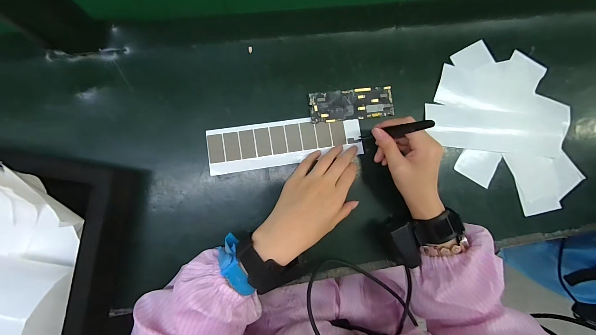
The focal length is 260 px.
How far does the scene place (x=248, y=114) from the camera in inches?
14.42

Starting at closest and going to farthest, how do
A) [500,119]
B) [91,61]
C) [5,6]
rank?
1. [5,6]
2. [91,61]
3. [500,119]

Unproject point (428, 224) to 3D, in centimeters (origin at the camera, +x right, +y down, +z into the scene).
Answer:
(16.5, 7.2, 32.5)

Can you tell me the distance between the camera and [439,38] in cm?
39.2

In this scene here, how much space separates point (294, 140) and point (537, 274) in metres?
0.753

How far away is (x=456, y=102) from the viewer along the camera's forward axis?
1.285 ft

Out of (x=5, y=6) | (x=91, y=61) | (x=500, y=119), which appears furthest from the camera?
(x=500, y=119)

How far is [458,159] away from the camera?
0.389 metres

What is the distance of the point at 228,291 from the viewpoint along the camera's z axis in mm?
276

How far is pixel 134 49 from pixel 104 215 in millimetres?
224

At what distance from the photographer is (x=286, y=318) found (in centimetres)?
39.3

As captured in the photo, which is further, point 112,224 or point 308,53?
point 308,53

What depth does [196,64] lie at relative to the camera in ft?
1.195

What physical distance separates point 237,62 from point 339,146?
0.618 feet

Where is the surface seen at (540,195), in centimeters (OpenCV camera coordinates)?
(36.2, 4.2, 38.4)

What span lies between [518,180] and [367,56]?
29.4 centimetres

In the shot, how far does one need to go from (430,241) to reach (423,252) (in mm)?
23

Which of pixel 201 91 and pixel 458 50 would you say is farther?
pixel 458 50

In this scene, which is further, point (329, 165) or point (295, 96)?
point (295, 96)

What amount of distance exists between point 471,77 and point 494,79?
4.1 centimetres

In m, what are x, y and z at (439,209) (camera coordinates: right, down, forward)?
(0.182, 0.054, 0.332)

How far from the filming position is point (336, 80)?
38.3 cm

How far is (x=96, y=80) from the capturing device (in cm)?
35.1
